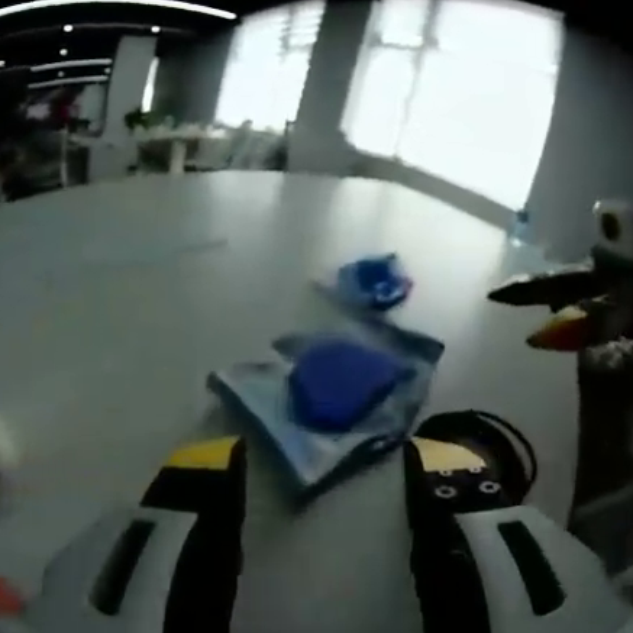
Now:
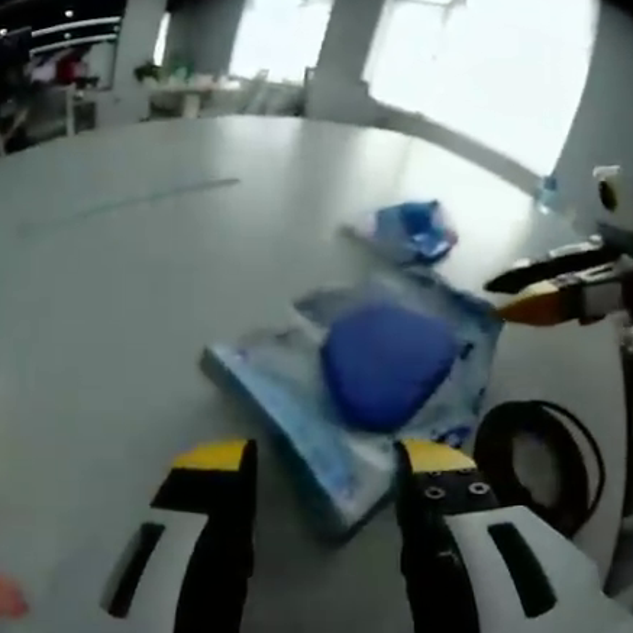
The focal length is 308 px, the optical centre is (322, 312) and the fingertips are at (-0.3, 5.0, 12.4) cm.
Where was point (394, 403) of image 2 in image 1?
[347, 412]
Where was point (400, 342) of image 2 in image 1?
[352, 370]
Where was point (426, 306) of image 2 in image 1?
[377, 342]
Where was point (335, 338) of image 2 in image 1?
[302, 368]
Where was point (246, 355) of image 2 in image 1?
[237, 379]
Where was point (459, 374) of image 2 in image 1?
[400, 392]
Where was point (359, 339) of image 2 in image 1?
[322, 368]
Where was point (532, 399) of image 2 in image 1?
[469, 409]
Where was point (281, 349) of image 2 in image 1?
[260, 376]
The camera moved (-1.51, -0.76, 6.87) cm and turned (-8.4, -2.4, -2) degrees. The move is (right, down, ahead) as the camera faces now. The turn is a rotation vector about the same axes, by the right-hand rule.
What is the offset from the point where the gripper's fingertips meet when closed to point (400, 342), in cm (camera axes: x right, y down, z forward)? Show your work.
In image 1: (352, 370)
Lens distortion: small
With the camera's turn undone = (352, 370) rotated by (8.4, 2.4, 2) degrees = (363, 326)
Parallax in x = 363 − 400 = -37 px
Pixels from centre = 363 − 322 = 41 px
Depth = (focal length × move right − pixels from centre × move ahead) ÷ parallax = (308 × (-1.51) − 41 × 6.87) ÷ (-37) = (-465.08 − 281.67) ÷ (-37) = -746.75 ÷ (-37) = 20.2 cm
Right of the camera = (x − centre x) × depth ÷ focal length = (400 − 322) × 20.2 ÷ 308 = 5.1 cm
Down from the camera = (y − centre y) × depth ÷ focal length = (342 − 312) × 20.2 ÷ 308 = 2.0 cm
Offset = (right, down, depth) − fingertips = (5.1, 2.0, 20.2) − (-0.3, 5.0, 12.4) = (5.4, -3.0, 7.8) cm
Would closing now pinch that exact spot? no
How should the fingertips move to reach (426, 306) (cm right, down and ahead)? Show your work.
In image 1: (377, 342)
Lens distortion: too large to triangulate
Depth by eye ≈ 23.6 cm
Right of the camera ≈ 8.3 cm
Down from the camera ≈ -0.5 cm
Offset = (right, down, depth) − fingertips = (8.3, -0.5, 23.6) − (-0.3, 5.0, 12.4) = (8.6, -5.5, 11.2) cm
Would closing now pinch that exact spot? no
